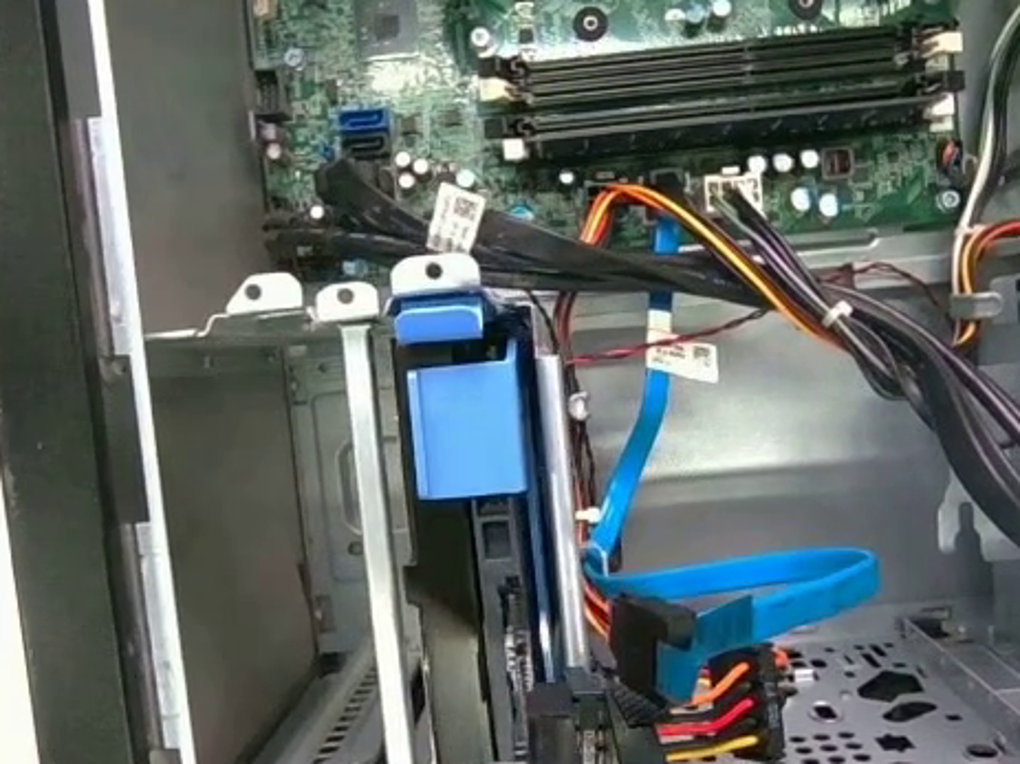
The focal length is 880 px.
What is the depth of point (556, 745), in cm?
13.3
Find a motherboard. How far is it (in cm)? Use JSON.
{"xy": [527, 27], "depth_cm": 30.5}
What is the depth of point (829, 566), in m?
0.200
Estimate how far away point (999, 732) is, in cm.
24.1
